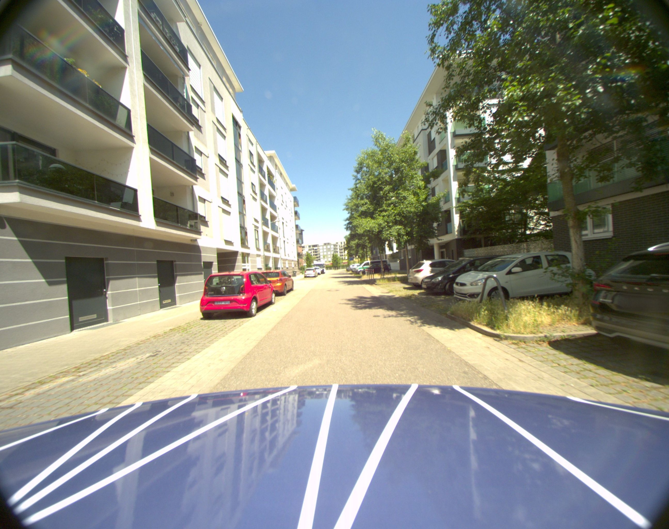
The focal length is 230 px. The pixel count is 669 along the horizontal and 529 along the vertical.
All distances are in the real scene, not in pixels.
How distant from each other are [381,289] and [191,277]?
35.9ft

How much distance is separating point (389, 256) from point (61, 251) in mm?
44247

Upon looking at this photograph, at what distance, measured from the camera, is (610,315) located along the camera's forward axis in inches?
123

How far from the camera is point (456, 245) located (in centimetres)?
2032

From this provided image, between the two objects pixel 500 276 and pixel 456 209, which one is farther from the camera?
pixel 456 209

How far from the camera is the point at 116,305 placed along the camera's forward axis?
7932 mm

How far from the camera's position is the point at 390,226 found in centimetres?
1615

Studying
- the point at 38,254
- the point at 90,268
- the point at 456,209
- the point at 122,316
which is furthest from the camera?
the point at 456,209

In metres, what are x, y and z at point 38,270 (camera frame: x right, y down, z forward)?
(-7.48, 0.09, 5.92)

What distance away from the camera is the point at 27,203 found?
17.5ft

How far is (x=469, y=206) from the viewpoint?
17.0 m

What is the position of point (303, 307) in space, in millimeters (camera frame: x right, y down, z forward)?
(-1321, 1645, 9522)

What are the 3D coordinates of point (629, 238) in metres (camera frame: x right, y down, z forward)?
(10.48, -1.02, 8.38)

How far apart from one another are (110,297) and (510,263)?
13.0 m

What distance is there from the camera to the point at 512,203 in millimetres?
13847

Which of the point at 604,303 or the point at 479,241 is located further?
the point at 479,241

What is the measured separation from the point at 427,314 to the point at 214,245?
13102mm

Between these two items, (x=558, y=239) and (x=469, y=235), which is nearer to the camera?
(x=558, y=239)

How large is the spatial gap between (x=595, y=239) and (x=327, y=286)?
14949 mm

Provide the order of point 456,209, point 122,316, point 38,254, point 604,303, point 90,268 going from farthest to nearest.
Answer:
point 456,209 > point 122,316 > point 90,268 > point 38,254 > point 604,303

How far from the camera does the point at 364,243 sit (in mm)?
25763

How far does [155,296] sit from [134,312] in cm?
116

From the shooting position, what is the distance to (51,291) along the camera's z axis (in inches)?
243
